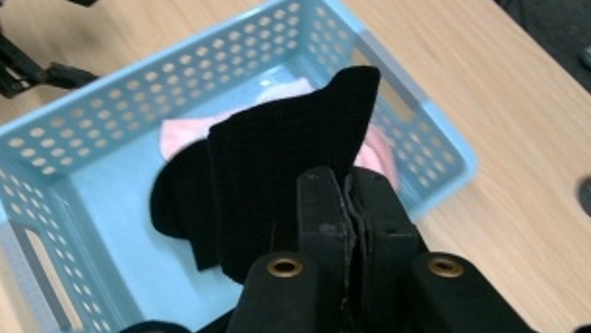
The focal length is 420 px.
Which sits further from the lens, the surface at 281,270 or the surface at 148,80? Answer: The surface at 148,80 lies farther out.
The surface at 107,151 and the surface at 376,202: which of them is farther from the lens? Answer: I think the surface at 107,151.
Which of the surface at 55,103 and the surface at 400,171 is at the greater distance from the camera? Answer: The surface at 400,171 is more distant.
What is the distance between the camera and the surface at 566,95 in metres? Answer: About 0.434 metres from the camera.
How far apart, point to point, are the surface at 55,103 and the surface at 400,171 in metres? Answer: That's roughly 0.279 metres.
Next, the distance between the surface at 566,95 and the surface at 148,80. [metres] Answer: Roughly 0.411 metres.
